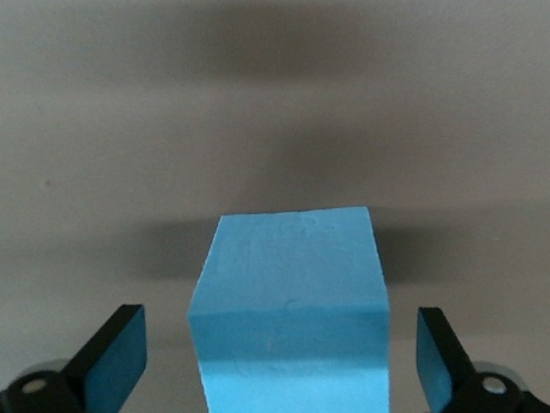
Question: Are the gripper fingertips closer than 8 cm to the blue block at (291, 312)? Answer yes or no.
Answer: Yes

